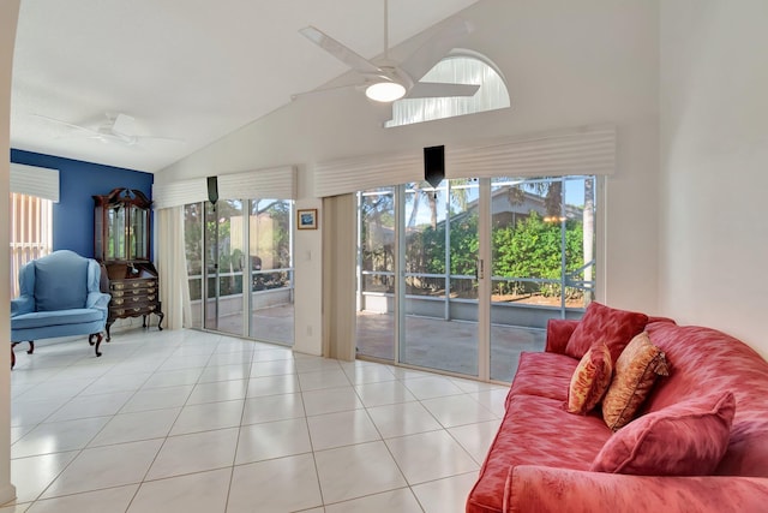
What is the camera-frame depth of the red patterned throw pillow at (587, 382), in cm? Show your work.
Opposite edges: (604, 343), (569, 412)
Real span parallel to the image plane ≈ 38.6 cm
Apparent span = √((604 - 569)² + (412 - 343)²) = 77 px
Focal length ≈ 360 px
Depth = focal length · real span / apparent span = 360 · 38.6 / 77 = 180.5 cm
